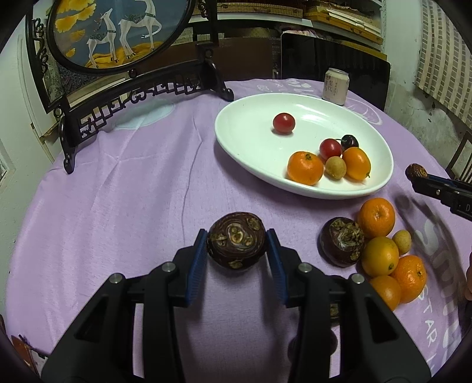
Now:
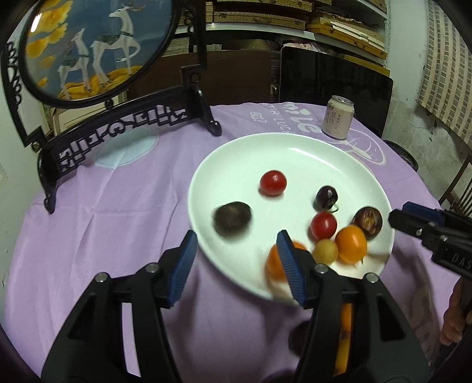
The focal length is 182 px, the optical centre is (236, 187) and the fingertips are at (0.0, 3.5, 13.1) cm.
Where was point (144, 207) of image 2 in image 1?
[170, 149]
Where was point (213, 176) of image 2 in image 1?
[232, 119]
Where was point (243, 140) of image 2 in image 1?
[255, 97]
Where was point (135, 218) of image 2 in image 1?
[161, 157]
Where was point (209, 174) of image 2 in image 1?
[228, 118]
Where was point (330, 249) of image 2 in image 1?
[339, 162]
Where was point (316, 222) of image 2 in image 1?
[324, 145]
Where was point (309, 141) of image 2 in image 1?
[312, 100]
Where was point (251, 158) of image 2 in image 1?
[263, 110]
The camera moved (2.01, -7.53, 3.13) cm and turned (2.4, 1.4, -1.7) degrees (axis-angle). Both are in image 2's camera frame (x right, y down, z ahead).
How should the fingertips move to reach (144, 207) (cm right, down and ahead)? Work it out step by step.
Match in image 1: (170, 149)
Lens distortion: too large to triangulate
Depth ≈ 21.7 cm
Right of the camera ≈ -12.1 cm
Down from the camera ≈ 2.8 cm
Offset = (right, down, depth) − fingertips = (-12.1, 2.8, 21.7) − (0.0, 3.5, 13.1) = (-12.1, -0.7, 8.6) cm
Between the fingers? no
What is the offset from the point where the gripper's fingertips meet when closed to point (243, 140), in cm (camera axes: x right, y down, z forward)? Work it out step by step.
Match in image 1: (255, 97)
Lens distortion: too large to triangulate
Depth ≈ 27.0 cm
Right of the camera = (x − centre x) × depth ÷ focal length = (243 − 236) × 27.0 ÷ 182 = 1.0 cm
Down from the camera = (y − centre y) × depth ÷ focal length = (140 − 187) × 27.0 ÷ 182 = -7.0 cm
Offset = (right, down, depth) − fingertips = (1.0, -7.0, 27.0) − (0.0, 3.5, 13.1) = (1.0, -10.5, 13.9) cm
Between the fingers? no
